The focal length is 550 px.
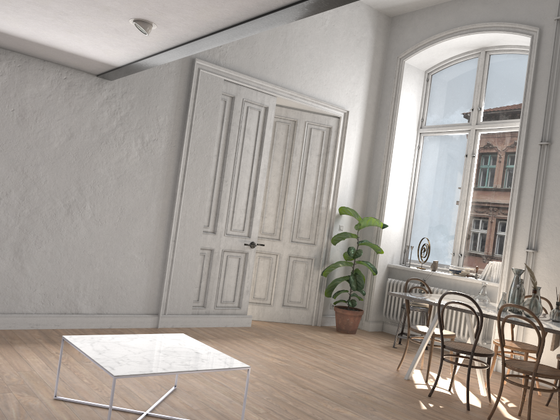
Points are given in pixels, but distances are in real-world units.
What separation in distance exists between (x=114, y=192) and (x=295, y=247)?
8.61 ft

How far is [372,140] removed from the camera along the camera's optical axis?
7.79 m

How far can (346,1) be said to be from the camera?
9.33 ft

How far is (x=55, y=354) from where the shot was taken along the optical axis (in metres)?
4.36

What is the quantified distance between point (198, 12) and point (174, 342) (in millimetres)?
2101

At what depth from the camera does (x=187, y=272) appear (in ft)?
20.0

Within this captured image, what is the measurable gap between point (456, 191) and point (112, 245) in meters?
4.42

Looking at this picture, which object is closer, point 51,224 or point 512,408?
point 512,408

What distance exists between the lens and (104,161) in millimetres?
5442

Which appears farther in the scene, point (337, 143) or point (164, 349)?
point (337, 143)

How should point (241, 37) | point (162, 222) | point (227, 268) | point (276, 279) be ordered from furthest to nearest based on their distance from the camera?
point (276, 279) → point (227, 268) → point (162, 222) → point (241, 37)

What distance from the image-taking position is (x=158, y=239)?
19.2 feet

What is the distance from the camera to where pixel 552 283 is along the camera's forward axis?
562cm

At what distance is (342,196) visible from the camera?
7496mm

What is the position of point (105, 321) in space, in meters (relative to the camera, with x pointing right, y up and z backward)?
(-1.75, -1.13, -5.51)

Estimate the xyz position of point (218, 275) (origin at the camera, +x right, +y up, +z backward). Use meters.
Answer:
(-0.71, -0.76, -6.36)

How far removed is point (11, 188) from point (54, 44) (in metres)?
1.37

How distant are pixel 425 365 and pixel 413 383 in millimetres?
913

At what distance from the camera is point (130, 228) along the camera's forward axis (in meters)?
5.64

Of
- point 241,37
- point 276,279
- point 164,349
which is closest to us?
point 164,349

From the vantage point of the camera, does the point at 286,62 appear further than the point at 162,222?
Yes

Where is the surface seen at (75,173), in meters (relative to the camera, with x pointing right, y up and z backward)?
(-1.96, 0.35, -5.27)

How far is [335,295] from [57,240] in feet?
11.6
